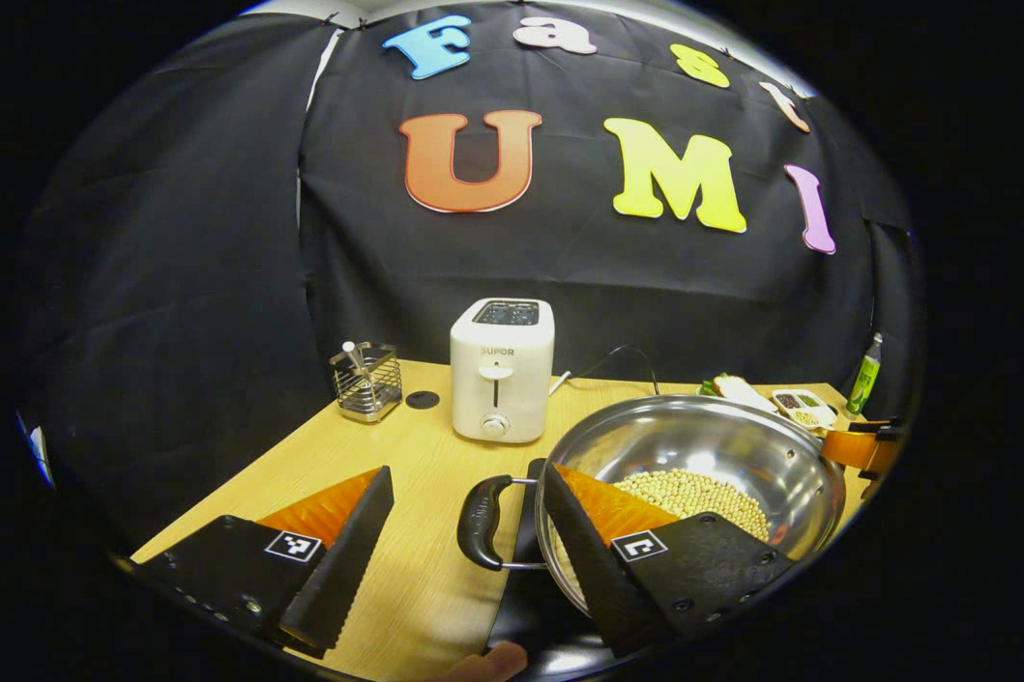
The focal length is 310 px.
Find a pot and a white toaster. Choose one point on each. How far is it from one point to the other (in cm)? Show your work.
Pot: pixel (704, 435), depth ~ 25.1 cm
White toaster: pixel (502, 336), depth ~ 33.8 cm
Difference in the image plane ~ 24.9 cm
Depth difference = 33.8 - 25.1 = 8.7 cm
Distance = sqrt(difference in the image plane**2 + depth difference**2) = sqrt(24.9**2 + 8.7**2) = 26.4 cm
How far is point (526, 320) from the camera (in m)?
0.393
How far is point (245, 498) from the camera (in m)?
0.228
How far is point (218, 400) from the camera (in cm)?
48.0
